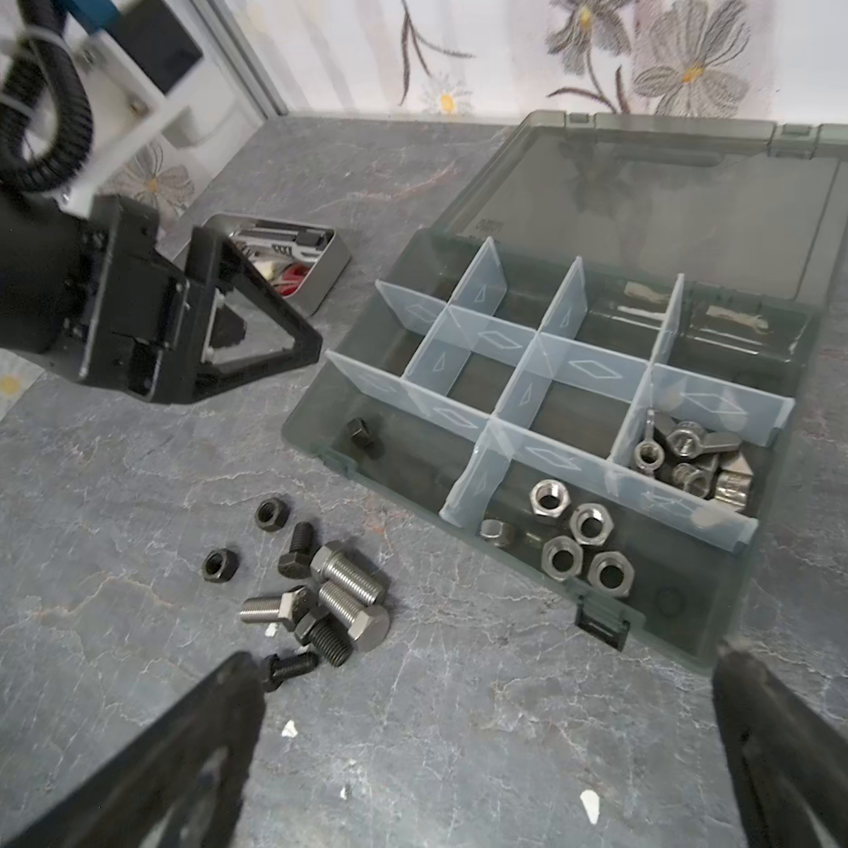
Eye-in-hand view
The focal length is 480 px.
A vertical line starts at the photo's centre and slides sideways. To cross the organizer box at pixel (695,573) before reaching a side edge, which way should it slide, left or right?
Right.
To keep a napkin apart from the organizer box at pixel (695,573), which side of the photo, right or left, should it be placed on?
Left.
